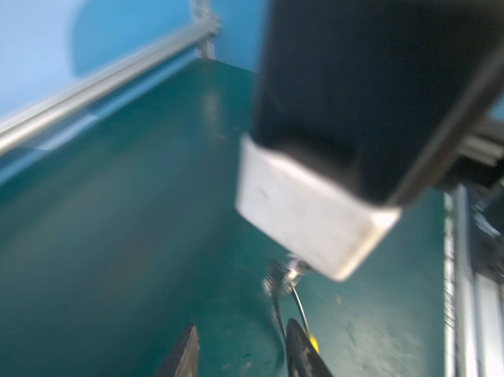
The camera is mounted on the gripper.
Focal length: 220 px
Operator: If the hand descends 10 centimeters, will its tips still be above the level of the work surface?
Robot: yes
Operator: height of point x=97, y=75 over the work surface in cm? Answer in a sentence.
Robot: It's 7.6 centimeters up.
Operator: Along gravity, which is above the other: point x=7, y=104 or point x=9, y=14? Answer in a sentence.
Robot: It's point x=9, y=14.
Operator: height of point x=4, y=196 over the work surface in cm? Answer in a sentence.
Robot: Its height is 0.0 centimeters.
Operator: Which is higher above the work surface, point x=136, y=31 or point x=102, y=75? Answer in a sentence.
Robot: It's point x=136, y=31.
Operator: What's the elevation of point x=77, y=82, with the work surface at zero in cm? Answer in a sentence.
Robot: It's 7.5 centimeters up.
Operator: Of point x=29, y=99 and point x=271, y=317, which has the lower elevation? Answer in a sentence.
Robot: Point x=271, y=317 is lower.
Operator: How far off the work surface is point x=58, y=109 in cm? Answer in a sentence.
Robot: Its height is 5.9 centimeters.
